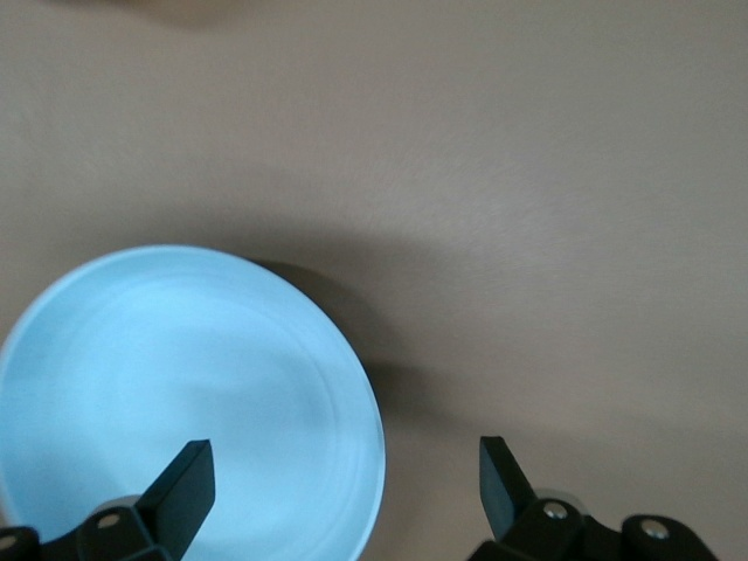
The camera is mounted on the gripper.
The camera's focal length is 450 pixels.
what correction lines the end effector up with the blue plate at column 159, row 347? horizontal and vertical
Needs 105mm to the left and 15mm up to point at the blue plate.
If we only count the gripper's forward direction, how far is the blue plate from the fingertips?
About 81mm along the axis.
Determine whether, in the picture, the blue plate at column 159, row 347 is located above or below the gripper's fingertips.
The blue plate at column 159, row 347 appears above the gripper's fingertips in the picture.
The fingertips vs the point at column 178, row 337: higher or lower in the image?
In the image, the fingertips appear lower than the point at column 178, row 337.
